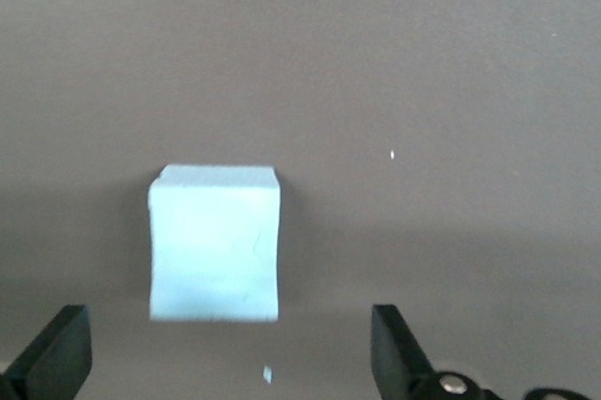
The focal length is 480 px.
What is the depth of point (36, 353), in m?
0.12
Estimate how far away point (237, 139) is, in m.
0.27
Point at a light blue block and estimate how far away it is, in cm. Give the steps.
Pixel: (215, 215)
Endpoints: (152, 242), (276, 242)
Apparent size = 276 - 152 = 124 px
True size ≈ 5.5 cm
Distance = focal length · true size / apparent size = 480 · 5.5 / 124 = 21.3 cm
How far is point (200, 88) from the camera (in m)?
0.26
